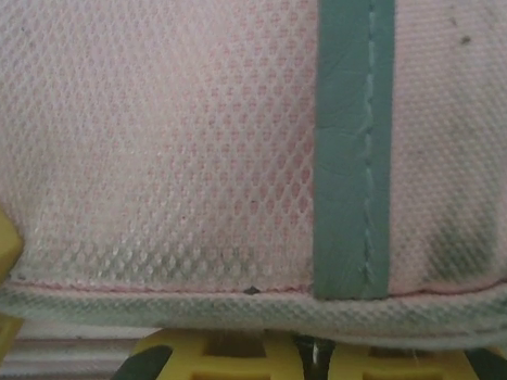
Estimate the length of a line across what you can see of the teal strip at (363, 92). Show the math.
True size ≈ 1.1 cm
Edge pixels: (316, 91), (391, 93)
Apparent size = sqrt((391 - 316)^2 + (93 - 91)^2) = 75 px
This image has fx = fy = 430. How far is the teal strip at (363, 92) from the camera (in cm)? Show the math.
Depth = focal length * true size / apparent size = 430 * 1.1 / 75 = 6.3 cm
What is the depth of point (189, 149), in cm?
6.6
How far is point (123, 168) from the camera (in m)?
0.07
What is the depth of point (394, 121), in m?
0.06
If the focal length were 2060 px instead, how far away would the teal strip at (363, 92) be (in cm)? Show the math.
Depth = focal length * true size / apparent size = 2060 * 1.1 / 75 = 30.2 cm
